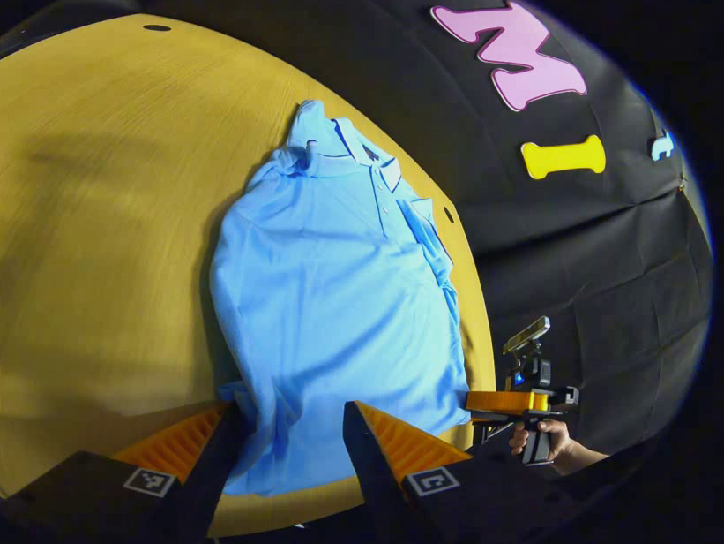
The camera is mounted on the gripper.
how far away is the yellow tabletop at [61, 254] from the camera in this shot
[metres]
~0.081 metres

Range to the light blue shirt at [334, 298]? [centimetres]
~22.8 centimetres

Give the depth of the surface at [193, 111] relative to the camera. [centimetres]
~19.0 centimetres

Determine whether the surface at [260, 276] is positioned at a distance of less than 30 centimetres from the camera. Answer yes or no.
yes

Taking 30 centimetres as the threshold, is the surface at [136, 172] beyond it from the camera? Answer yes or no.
no

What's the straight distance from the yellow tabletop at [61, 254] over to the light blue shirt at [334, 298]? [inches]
~7.8 inches

